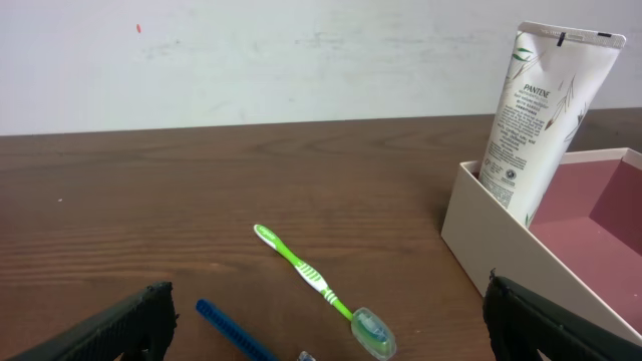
Operator: Who's farther from the camera here, pixel (41, 18) or the tube @ (543, 110)?
Robot: Pixel (41, 18).
Operator: What's the depth to pixel (236, 142)?
Robot: About 0.539 meters.
Operator: Checking: how far is pixel (372, 17) from my camera right now?
Robot: About 0.523 meters.
Operator: Looking at this photo, what's the depth of pixel (581, 108)?
Robot: About 0.205 meters.
Operator: What's the straight distance from the tube @ (543, 110) over to pixel (581, 108)?
Robot: About 0.021 meters.
